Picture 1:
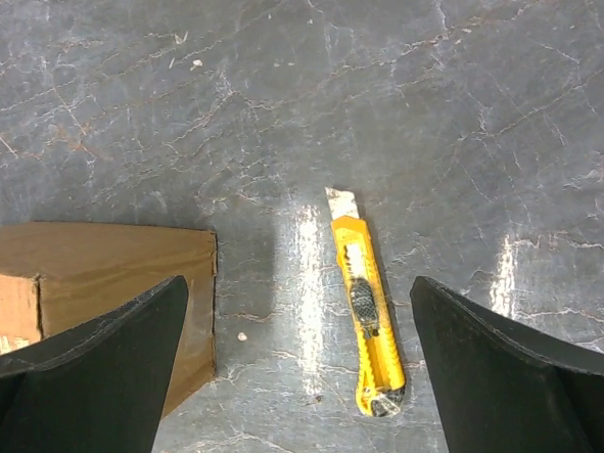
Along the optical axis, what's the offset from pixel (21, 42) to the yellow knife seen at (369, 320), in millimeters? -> -110 millimeters
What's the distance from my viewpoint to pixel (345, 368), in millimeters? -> 267 millimeters
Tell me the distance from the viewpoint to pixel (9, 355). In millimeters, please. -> 81 millimeters
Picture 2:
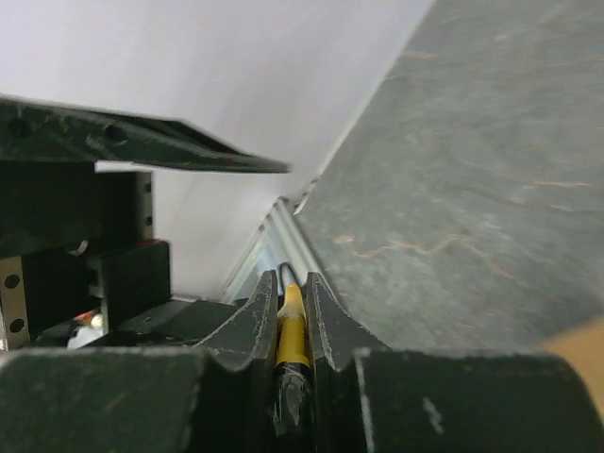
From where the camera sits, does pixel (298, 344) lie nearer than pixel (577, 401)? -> no
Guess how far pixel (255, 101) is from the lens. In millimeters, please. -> 599 millimeters
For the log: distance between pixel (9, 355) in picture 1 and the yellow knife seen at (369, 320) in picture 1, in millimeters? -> 198 millimeters
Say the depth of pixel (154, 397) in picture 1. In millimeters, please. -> 117 millimeters
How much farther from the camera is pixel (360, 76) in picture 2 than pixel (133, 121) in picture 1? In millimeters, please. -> 291 millimeters
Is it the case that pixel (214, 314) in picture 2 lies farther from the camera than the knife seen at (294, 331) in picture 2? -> yes
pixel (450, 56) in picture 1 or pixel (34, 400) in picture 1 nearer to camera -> pixel (34, 400) in picture 1
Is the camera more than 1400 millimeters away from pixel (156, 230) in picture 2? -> no
